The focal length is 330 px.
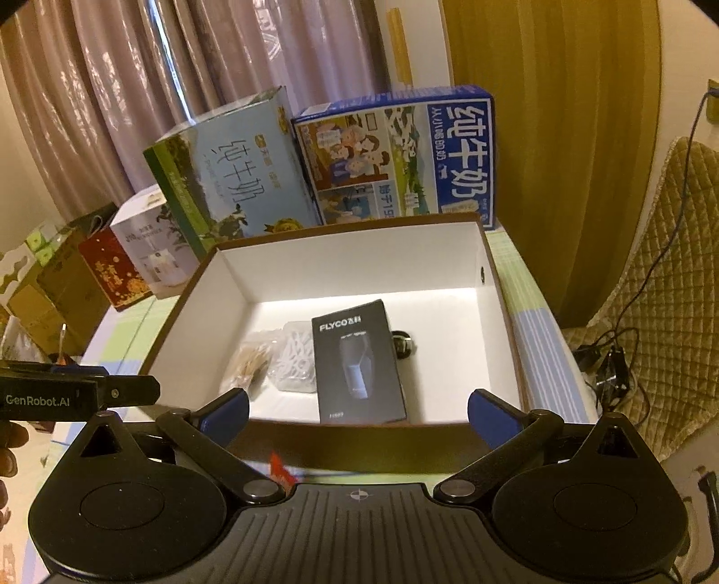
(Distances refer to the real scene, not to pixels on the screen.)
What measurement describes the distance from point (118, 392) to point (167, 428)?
110 mm

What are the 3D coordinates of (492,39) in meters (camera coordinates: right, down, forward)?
(0.208, -0.429, 0.369)

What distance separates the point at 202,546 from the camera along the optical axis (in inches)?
1.52

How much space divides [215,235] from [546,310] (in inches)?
19.20

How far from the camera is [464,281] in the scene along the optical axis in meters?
0.42

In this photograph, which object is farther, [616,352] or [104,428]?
[616,352]

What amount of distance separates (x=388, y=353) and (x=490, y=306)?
11.4cm

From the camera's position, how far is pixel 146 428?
0.08 meters

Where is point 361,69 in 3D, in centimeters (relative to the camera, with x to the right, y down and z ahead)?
(0.2, -91.5, 103.8)

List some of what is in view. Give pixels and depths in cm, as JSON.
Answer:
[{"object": "black FLYCO carton", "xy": [357, 359], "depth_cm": 31.7}, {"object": "red packet", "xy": [279, 467], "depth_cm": 26.3}]

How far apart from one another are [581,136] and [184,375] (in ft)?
2.51

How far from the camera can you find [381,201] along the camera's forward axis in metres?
0.49

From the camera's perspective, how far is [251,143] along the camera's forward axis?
0.38 meters

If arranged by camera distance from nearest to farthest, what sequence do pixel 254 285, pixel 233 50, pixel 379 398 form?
pixel 379 398, pixel 254 285, pixel 233 50

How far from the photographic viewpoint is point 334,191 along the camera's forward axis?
48.4 centimetres

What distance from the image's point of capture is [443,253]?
0.39 meters

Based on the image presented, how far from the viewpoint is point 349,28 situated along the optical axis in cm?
91.4

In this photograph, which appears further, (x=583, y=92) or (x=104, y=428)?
(x=583, y=92)
